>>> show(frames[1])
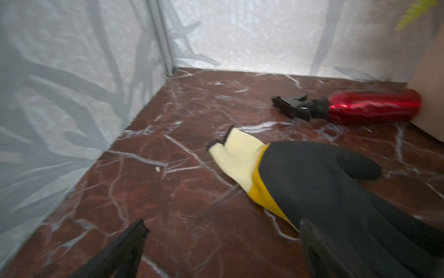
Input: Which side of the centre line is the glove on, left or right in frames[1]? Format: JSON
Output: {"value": "right"}
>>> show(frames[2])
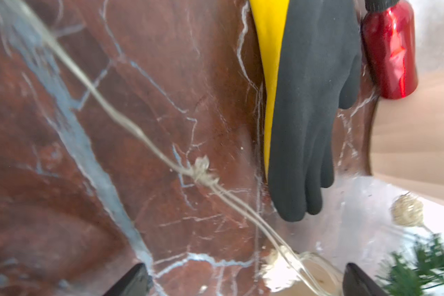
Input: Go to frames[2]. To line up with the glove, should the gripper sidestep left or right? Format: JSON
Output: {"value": "right"}
